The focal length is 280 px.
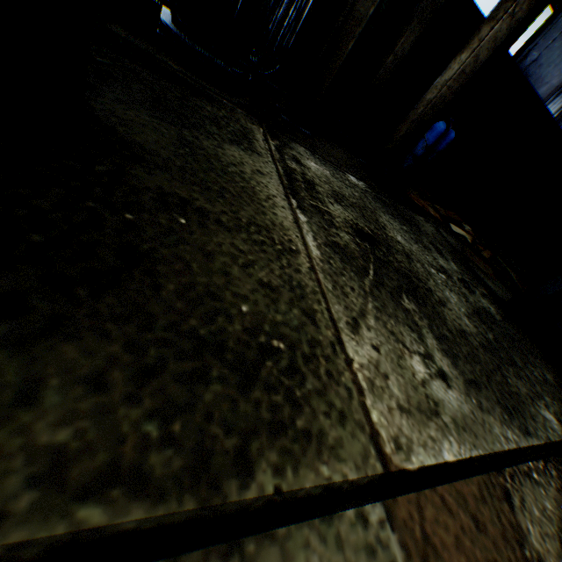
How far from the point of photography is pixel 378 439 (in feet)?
4.42

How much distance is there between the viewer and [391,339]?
2008 mm

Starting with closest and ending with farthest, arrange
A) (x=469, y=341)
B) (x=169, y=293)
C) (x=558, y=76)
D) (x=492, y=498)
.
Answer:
(x=169, y=293), (x=492, y=498), (x=469, y=341), (x=558, y=76)

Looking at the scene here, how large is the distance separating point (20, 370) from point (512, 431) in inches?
115

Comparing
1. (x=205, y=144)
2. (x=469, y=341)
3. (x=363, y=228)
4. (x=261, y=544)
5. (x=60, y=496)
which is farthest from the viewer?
(x=363, y=228)

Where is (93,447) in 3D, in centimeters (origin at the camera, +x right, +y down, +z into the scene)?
(-52, 46, 78)

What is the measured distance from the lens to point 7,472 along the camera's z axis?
67 centimetres

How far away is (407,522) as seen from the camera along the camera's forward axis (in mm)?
1146

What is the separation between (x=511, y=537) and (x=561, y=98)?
29.5m

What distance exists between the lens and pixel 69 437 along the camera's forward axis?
30.0 inches

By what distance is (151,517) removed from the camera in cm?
75

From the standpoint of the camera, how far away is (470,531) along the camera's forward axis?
1290mm

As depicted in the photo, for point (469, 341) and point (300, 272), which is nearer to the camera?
point (300, 272)

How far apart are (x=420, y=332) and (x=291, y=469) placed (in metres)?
1.74

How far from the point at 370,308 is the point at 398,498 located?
3.90ft

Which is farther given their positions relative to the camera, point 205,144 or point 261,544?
point 205,144

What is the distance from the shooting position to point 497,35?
4398mm

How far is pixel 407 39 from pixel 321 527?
8.26m

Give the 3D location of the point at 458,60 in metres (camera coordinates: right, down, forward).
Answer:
(2.98, -3.70, 4.71)

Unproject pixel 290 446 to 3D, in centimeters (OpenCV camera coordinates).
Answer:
(4, 64, 108)

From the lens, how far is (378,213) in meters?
4.09

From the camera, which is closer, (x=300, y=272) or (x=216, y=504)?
(x=216, y=504)

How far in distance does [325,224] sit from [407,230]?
225 cm
